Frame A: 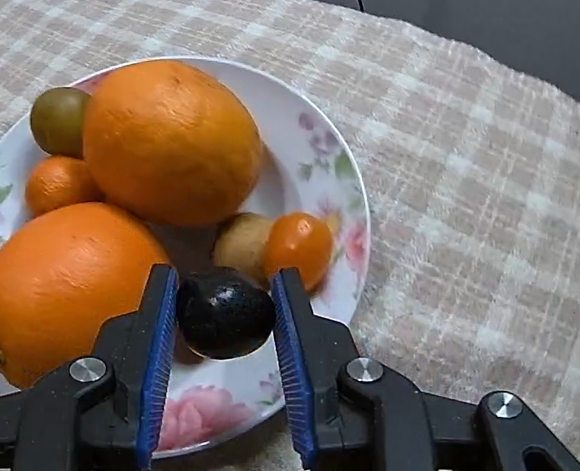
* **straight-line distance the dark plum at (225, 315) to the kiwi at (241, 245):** 6.0 centimetres.
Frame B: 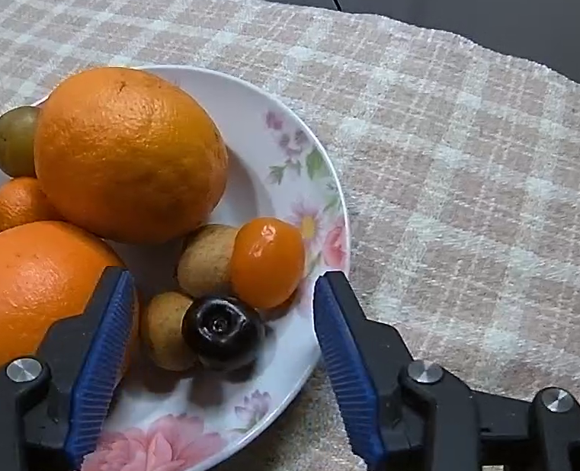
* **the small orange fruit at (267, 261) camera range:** 14.2 centimetres.
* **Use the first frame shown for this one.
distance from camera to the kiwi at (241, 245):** 17.3 centimetres.
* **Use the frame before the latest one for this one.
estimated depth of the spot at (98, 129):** 14.9 centimetres.
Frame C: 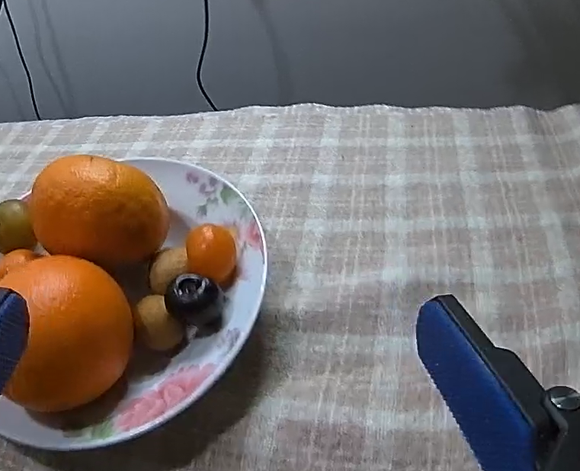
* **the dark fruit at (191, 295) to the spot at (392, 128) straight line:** 20.2 centimetres.
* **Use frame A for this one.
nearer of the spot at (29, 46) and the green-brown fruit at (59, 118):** The green-brown fruit at (59, 118).
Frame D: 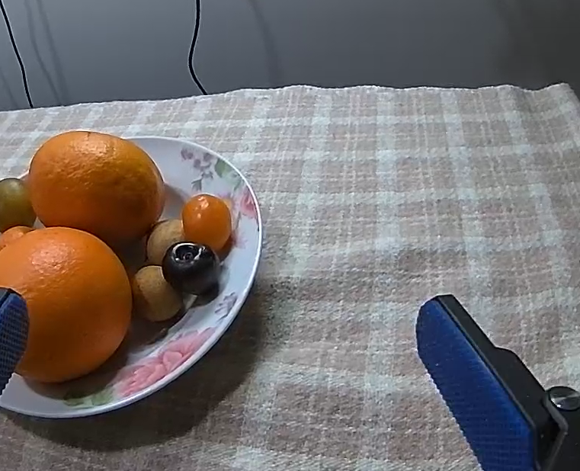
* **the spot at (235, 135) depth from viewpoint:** 32.2 centimetres.
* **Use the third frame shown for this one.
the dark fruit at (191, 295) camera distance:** 19.0 centimetres.
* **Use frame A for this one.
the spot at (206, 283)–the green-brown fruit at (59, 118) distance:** 11.3 centimetres.
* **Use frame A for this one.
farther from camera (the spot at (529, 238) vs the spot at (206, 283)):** The spot at (529, 238).
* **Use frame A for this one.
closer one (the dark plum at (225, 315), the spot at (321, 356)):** The spot at (321, 356).
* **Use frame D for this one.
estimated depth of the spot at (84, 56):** 51.1 centimetres.
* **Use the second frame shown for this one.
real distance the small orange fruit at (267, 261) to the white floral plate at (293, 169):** 4.6 centimetres.
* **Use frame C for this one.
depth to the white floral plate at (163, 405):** 16.8 centimetres.
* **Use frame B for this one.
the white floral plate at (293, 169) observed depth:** 17.4 centimetres.
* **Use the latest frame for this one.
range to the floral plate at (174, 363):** 17.5 centimetres.
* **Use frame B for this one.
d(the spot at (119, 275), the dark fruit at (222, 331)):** 3.4 centimetres.
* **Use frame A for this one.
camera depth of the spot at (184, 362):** 17.3 centimetres.
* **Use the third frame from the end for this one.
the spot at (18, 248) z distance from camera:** 12.0 centimetres.
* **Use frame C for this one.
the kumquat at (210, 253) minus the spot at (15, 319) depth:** 11.2 centimetres.
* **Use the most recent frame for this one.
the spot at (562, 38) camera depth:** 42.7 centimetres.
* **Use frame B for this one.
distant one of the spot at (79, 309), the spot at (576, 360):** The spot at (576, 360).
